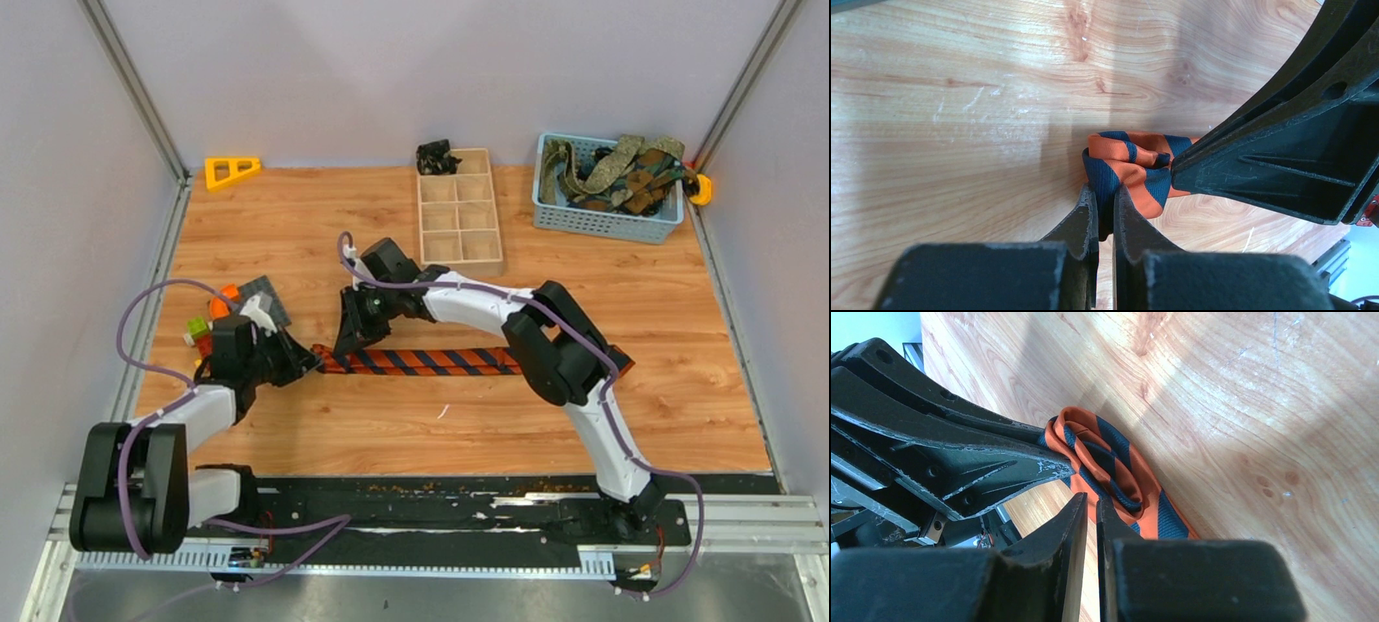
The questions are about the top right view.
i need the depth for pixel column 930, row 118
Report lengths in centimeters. 11.2 cm
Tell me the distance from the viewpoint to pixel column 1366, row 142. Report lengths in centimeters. 11.8 cm
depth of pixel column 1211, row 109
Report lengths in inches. 9.2 in
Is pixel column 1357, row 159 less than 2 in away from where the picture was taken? no
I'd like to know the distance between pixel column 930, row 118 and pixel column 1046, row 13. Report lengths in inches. 2.8 in
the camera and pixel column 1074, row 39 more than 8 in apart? no
